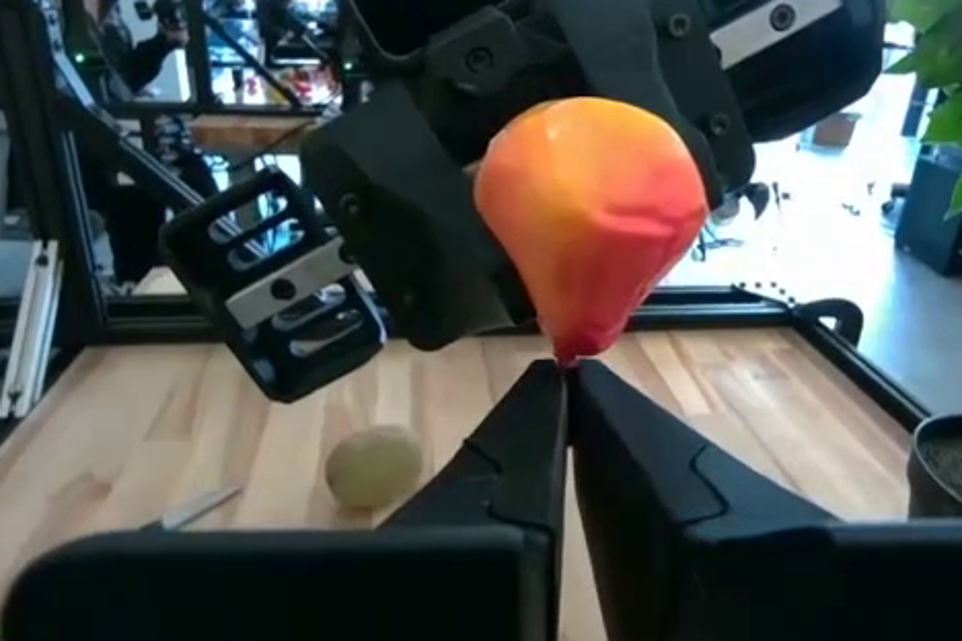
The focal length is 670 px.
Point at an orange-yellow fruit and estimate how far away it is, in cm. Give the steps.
Pixel: (590, 200)
Opposite edges: (543, 105), (644, 296)
Span in the image = √((644 − 543)² + (296 − 105)²) = 216 px
True span ≈ 2.7 cm
Depth = focal length × true span ÷ span in the image = 670 × 2.7 ÷ 216 = 8.4 cm
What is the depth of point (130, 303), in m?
0.67
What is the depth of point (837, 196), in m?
3.89
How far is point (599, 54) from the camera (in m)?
0.14
